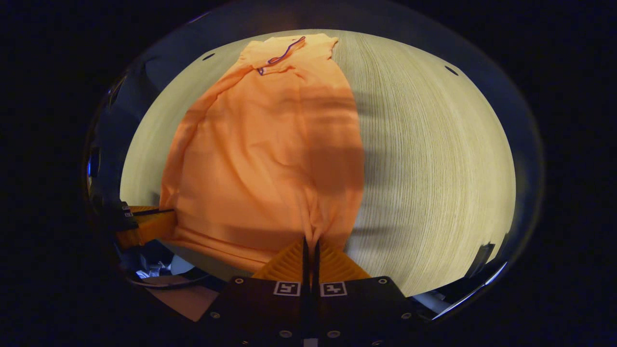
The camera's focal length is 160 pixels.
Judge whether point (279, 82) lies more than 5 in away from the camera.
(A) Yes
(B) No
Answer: A
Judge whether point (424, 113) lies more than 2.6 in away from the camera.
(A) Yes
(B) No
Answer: A
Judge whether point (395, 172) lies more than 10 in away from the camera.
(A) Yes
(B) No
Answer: B
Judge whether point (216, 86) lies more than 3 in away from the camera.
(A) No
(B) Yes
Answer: B
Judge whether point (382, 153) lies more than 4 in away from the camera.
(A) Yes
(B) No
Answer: A
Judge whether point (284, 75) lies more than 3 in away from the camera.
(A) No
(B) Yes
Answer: B
